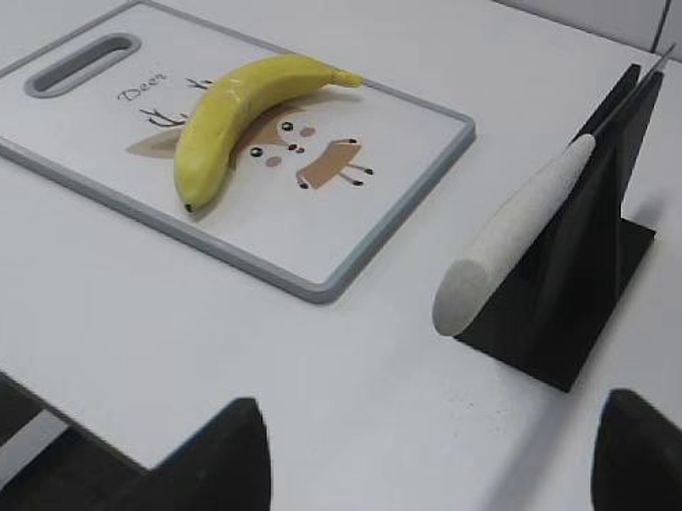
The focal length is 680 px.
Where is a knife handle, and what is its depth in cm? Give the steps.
Position in the image: (518, 229)
Endpoints: (492, 215), (529, 244)
Size in pixels = √((529 - 492)² + (244 - 215)²) = 47 px
Physical size ≈ 2.0 cm
Depth = focal length × physical size / size in pixels = 680 × 2.0 / 47 = 28.9 cm
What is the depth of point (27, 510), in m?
1.04
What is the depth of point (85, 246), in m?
0.46
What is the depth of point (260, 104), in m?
0.54
